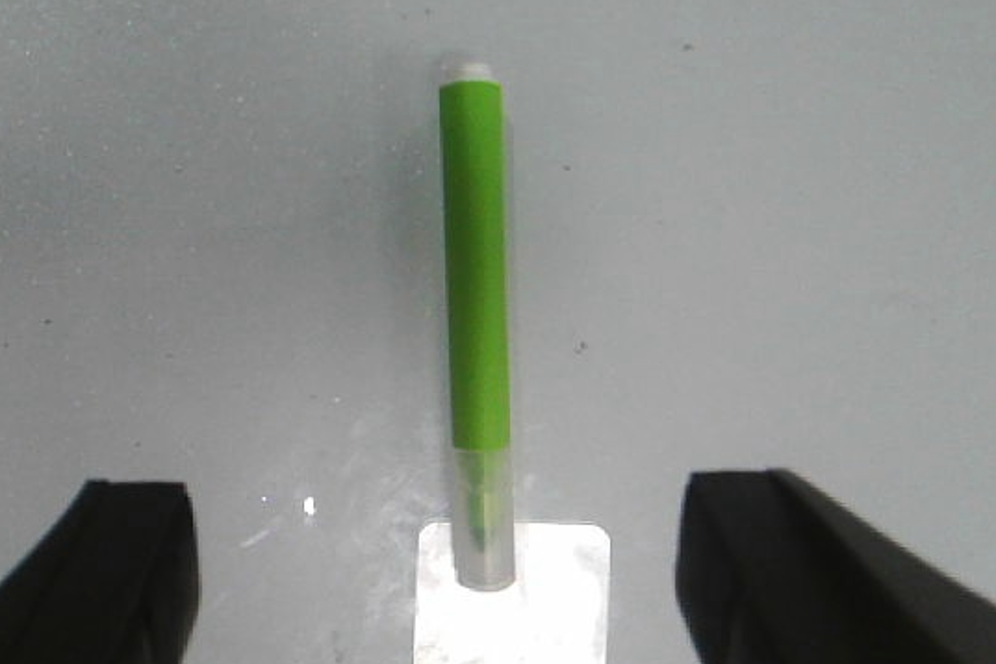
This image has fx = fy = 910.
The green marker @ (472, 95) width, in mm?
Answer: Approximately 14 millimetres.
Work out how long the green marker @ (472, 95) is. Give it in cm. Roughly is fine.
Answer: Around 14 centimetres, longest side.
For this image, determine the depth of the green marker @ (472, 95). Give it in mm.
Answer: Somewhere near 224 millimetres.
